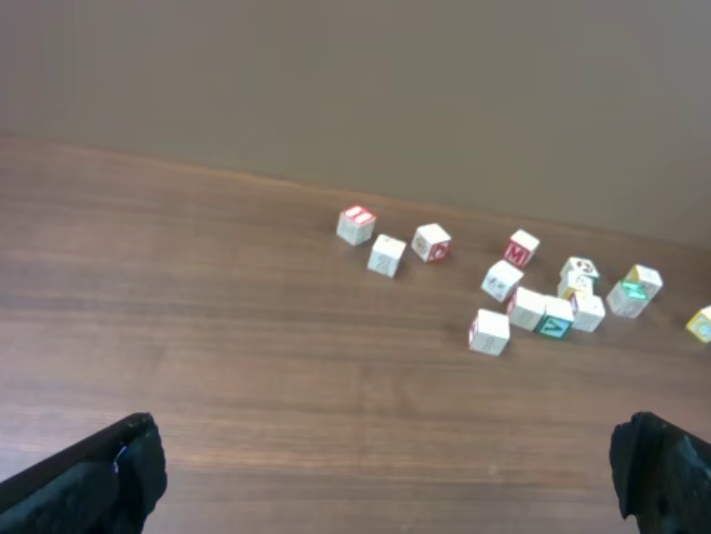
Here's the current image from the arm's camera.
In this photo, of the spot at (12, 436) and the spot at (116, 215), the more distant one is the spot at (116, 215).
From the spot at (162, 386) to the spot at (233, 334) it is 7.2 cm.
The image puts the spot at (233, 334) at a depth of 42.7 cm.
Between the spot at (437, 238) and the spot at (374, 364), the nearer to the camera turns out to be the spot at (374, 364).
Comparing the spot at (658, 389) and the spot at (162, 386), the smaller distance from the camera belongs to the spot at (162, 386).
